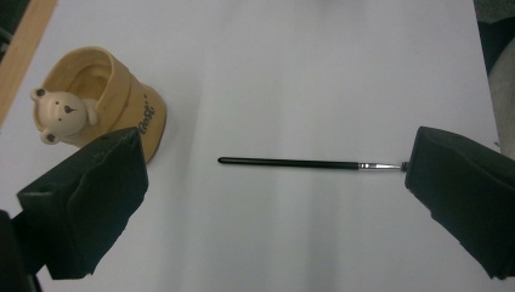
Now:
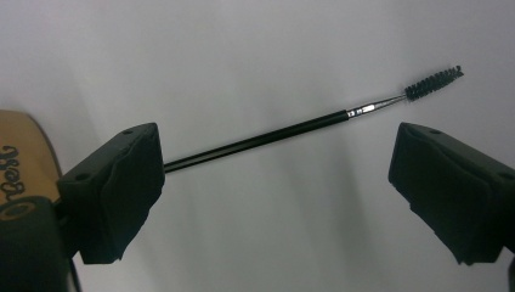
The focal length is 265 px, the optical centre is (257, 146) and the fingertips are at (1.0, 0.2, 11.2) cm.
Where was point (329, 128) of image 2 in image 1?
[342, 171]
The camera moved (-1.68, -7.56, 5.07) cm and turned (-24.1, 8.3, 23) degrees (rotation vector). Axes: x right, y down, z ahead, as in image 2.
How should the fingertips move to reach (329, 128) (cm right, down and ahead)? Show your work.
Match in image 1: (342, 171)
Lens distortion: small
With the camera's turn undone = (342, 171) rotated by (24.1, -8.3, -23) degrees = (286, 30)
Parallax in y = 30 − 128 = -98 px
Pixels from centre = 30 − 146 = -116 px
Depth = (focal length × move down − pixels from centre × move ahead) ÷ parallax = (265 × (-7.56) − (-116) × 5.07) ÷ (-98) = (-2003.4 − (-588.12)) ÷ (-98) = -1415.28 ÷ (-98) = 14.4 cm
Right of the camera = (x − centre x) × depth ÷ focal length = (329 − 257) × 14.4 ÷ 265 = 3.9 cm
Down from the camera = (y − centre y) × depth ÷ focal length = (128 − 146) × 14.4 ÷ 265 = -1.0 cm
From the fingertips = (right, down, depth) − fingertips = (3.9, -1.0, 14.4) − (1.0, 0.2, 11.2) = (2.9, -1.2, 3.2) cm
Between the fingers? no
